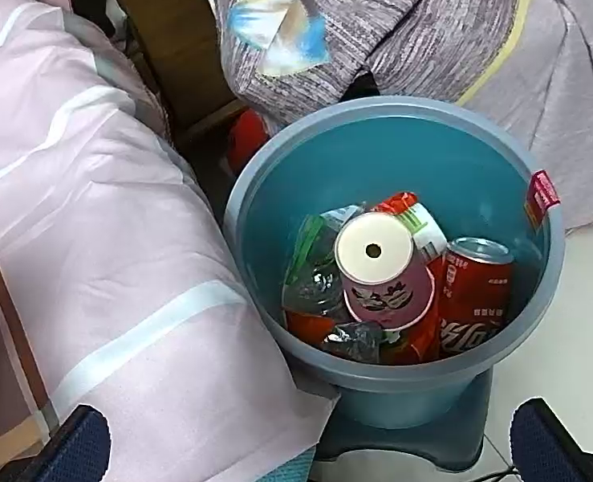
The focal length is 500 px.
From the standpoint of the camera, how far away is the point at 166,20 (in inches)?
25.57

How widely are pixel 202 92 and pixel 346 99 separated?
17.11 inches

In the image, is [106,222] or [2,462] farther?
[106,222]

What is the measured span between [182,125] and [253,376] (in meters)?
0.664

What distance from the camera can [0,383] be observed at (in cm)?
23.2

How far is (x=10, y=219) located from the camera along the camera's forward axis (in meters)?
0.298

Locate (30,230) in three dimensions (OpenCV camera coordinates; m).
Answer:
(-0.171, -0.008, 0.285)

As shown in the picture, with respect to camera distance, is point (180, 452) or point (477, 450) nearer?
point (180, 452)

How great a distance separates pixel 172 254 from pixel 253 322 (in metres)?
0.057

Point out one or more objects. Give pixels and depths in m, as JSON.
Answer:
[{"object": "pink paper cup", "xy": [387, 275], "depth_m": 0.314}, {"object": "red cola can", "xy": [474, 291], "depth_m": 0.367}, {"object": "blue plastic bin", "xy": [546, 267], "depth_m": 0.277}]

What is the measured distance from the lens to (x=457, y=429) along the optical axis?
55.5 centimetres

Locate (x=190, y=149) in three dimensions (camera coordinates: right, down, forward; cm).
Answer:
(-18.8, -16.3, 85.7)

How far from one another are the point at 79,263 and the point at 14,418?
0.304 feet

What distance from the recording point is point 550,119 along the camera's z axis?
46.1 cm

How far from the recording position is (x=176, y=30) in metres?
0.673

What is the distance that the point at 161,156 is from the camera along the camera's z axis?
31.4cm

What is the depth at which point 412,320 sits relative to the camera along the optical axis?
37.1cm
